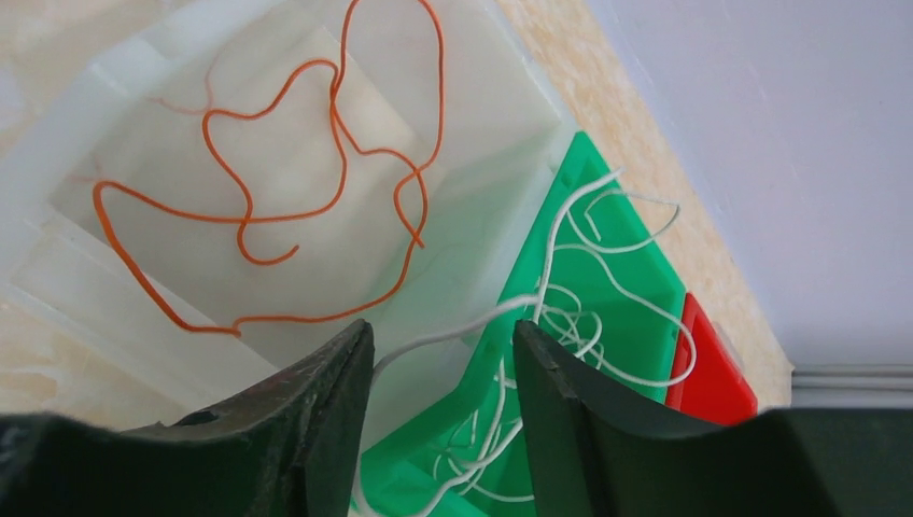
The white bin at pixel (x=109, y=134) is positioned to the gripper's left.
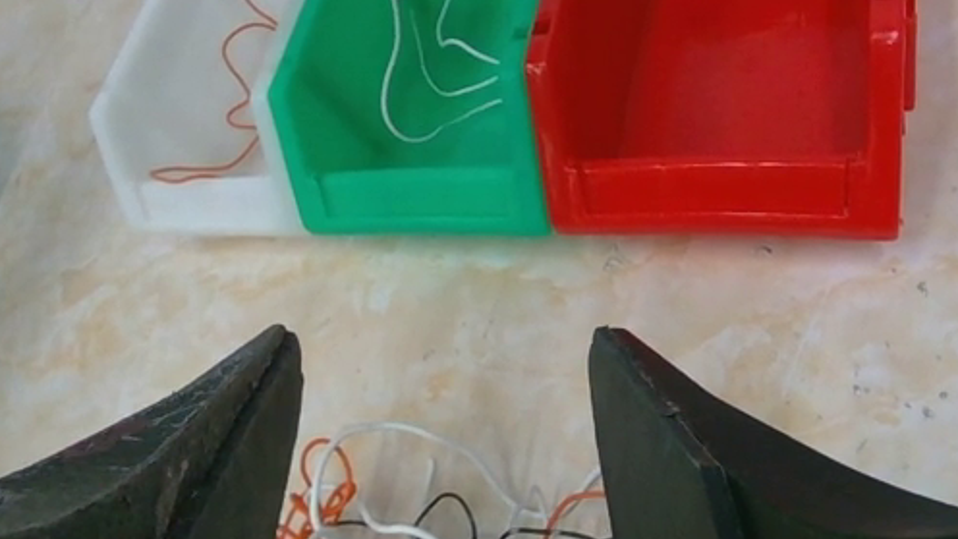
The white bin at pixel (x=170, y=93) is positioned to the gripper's left.
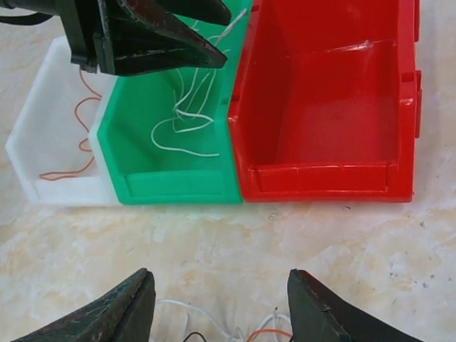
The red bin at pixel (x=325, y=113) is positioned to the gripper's right.
